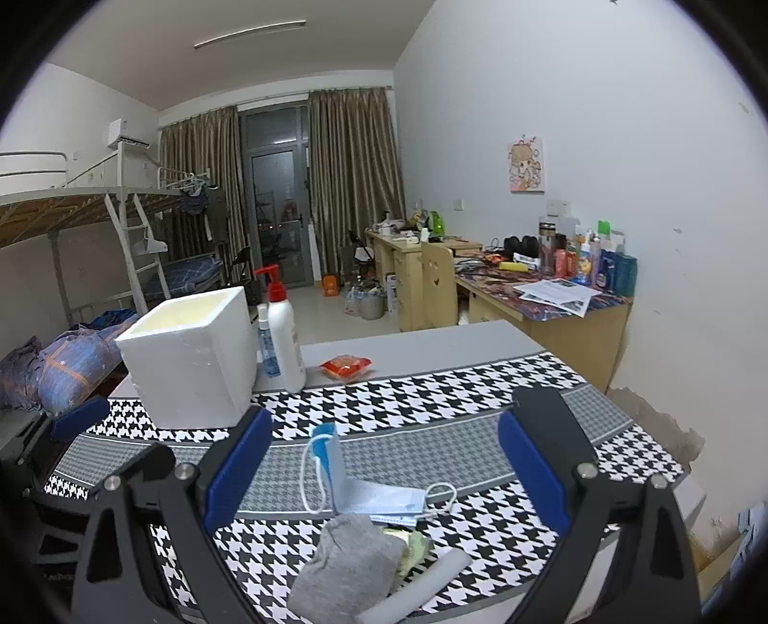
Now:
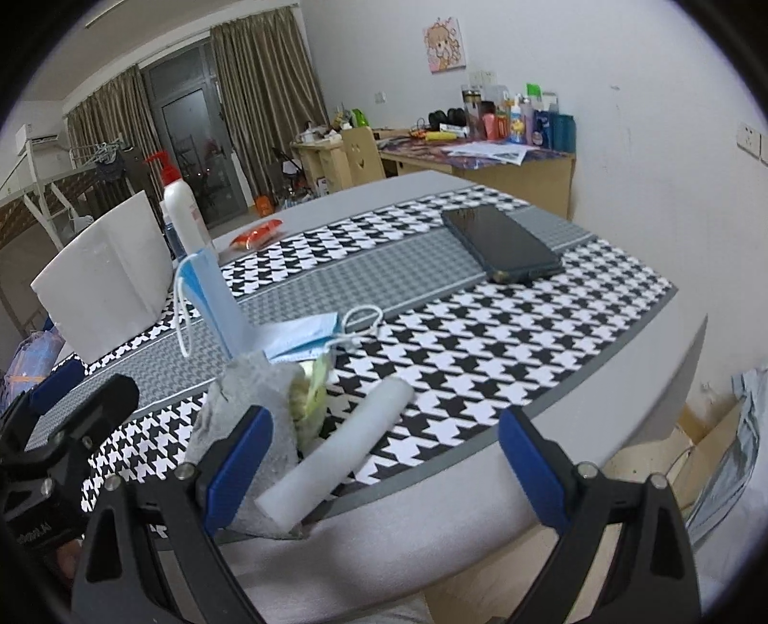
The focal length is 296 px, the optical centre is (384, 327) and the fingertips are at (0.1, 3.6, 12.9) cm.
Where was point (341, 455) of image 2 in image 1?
[417, 597]
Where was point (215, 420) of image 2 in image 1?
[332, 563]
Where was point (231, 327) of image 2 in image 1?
[336, 481]
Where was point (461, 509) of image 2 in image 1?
out of view
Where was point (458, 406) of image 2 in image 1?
[497, 571]
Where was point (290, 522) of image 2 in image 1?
out of view
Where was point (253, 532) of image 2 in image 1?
out of view
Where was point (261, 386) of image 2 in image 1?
[376, 552]
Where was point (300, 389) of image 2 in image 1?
[404, 557]
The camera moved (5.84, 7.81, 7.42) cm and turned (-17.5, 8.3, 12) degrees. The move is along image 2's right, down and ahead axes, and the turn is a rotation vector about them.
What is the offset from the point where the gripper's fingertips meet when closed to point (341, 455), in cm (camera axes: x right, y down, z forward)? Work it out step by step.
Same point in image 1: (417, 597)
Lens distortion: too large to triangulate
Depth ≈ 14.0 cm
Right of the camera ≈ -2.2 cm
Down from the camera ≈ 6.6 cm
From the fingertips = (right, down, depth) − fingertips = (-2.2, 6.6, 14.0) − (0.1, 3.6, 12.9) = (-2.3, 3.0, 1.1) cm
If I closed now, would that point be between the fingertips? no
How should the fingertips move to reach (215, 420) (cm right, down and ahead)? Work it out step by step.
Same point in image 1: (332, 563)
Lens distortion: too large to triangulate
Depth ≈ 13.8 cm
Right of the camera ≈ -9.3 cm
Down from the camera ≈ 5.1 cm
From the fingertips = (right, down, depth) − fingertips = (-9.3, 5.1, 13.8) − (0.1, 3.6, 12.9) = (-9.4, 1.5, 0.9) cm
If I closed now, would that point be between the fingertips? no
